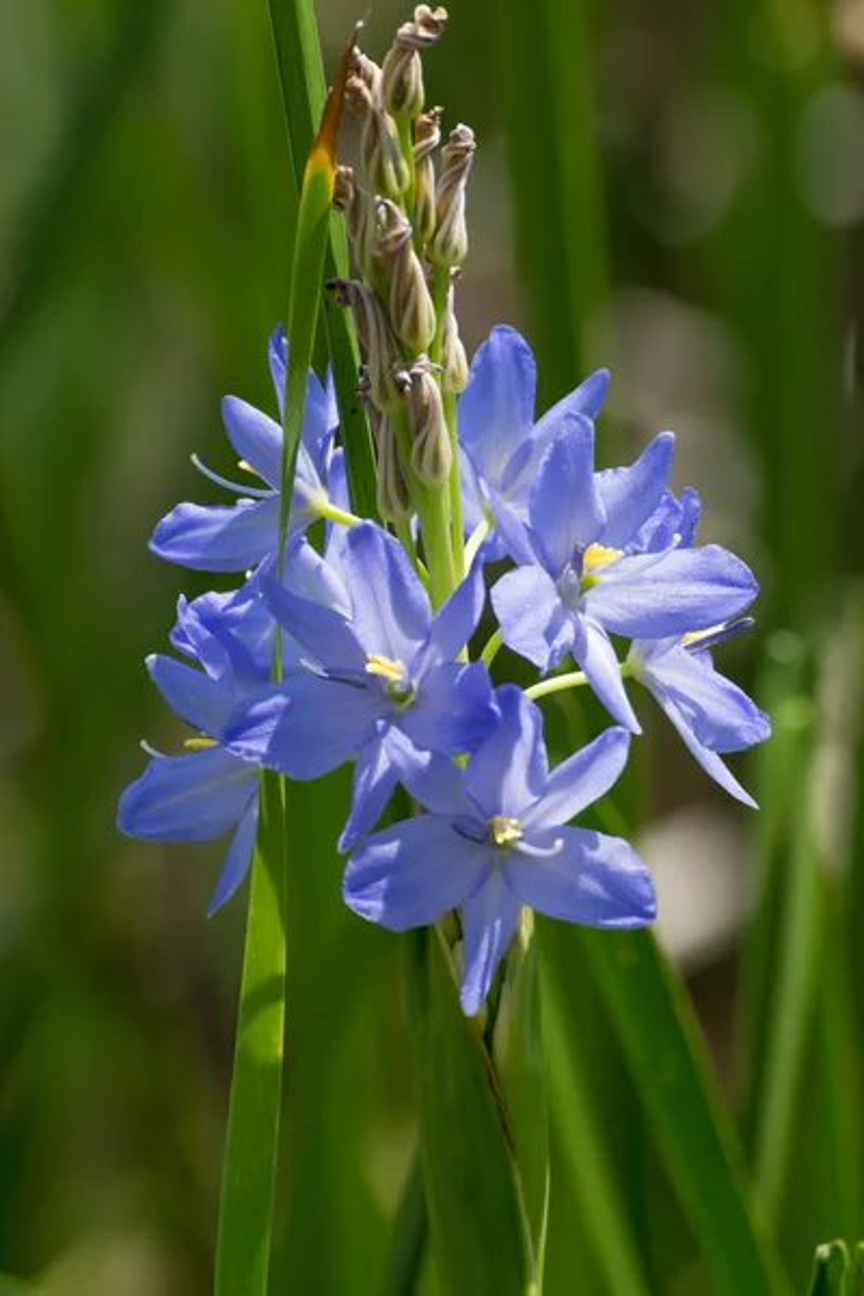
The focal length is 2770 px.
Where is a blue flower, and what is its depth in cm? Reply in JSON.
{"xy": [504, 845], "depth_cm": 26.5}
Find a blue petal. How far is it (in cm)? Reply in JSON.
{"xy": [672, 592], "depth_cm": 27.0}
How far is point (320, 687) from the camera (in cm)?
26.3
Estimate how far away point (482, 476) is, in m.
0.28
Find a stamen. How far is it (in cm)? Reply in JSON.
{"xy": [227, 482], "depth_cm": 29.4}
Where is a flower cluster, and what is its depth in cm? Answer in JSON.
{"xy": [439, 592], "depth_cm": 27.5}
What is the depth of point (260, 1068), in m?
0.26
